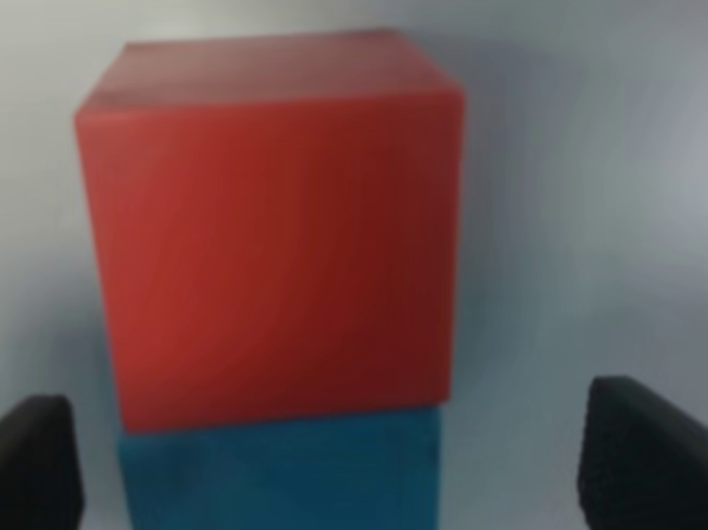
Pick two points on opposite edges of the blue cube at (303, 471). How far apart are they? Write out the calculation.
Real span ≈ 4.0 cm
Edges: (122, 471), (440, 471)
Apparent span = 440 - 122 = 318 px
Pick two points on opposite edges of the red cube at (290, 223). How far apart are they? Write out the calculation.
Real span ≈ 4.0 cm
Edges: (96, 242), (456, 208)
Apparent span = √((456 - 96)² + (242 - 208)²) = 362 px
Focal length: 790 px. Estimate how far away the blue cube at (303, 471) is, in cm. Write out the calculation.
Depth = focal length × real span / apparent span = 790 × 4.0 / 318 = 9.9 cm
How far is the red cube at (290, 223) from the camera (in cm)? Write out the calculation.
Depth = focal length × real span / apparent span = 790 × 4.0 / 362 = 8.7 cm
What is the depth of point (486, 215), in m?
0.14
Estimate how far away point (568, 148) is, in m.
0.14
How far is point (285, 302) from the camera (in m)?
0.09
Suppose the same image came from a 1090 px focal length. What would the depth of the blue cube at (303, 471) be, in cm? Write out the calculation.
Depth = focal length × real span / apparent span = 1090 × 4.0 / 318 = 13.7 cm
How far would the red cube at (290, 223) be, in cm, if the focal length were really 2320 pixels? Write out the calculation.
Depth = focal length × real span / apparent span = 2320 × 4.0 / 362 = 25.6 cm
